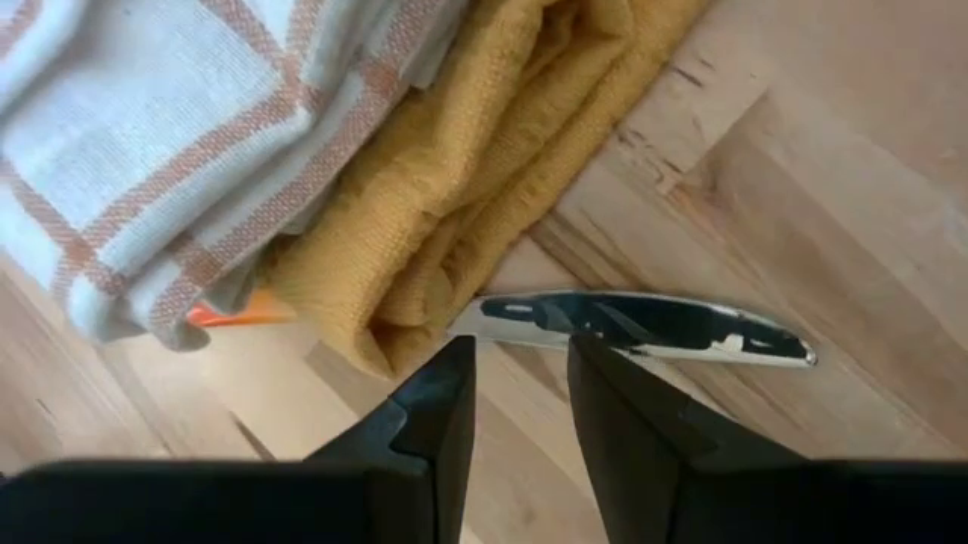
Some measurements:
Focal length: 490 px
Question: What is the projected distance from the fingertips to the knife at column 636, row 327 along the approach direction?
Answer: 40 millimeters.

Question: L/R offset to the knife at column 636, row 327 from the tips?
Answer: Around 37 millimeters to the right.

